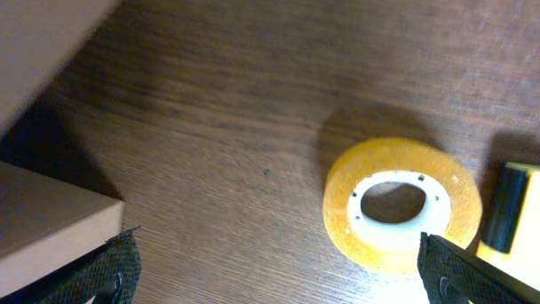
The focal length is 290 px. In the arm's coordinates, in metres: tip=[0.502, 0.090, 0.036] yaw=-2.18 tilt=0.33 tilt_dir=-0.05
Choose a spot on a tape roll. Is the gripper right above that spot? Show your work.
Tape roll: at (385, 160)
Spot straight below the gripper: (298, 202)
Error right in the image ≈ 0.036 m
Error up in the image ≈ 0.025 m
Image right, in the arm's axes = (cos(yaw), sin(yaw)) = (cos(-2.18), sin(-2.18)) = (-0.572, -0.820)
Image up, in the arm's axes = (-sin(yaw), cos(yaw)) = (0.820, -0.572)
Move = error right · image right + error up · image up = 0.036 · (-0.572, -0.820) + 0.025 · (0.820, -0.572) = (0.000, -0.044) m
Target = tip + move = (0.502, 0.090) + (0.000, -0.044) = (0.502, 0.046) m
Length of the move = √(0.000² + (-0.044)²) = 0.044 m
Lined up (within 0.02 m)? 0.044 ≥ 0.02, so no
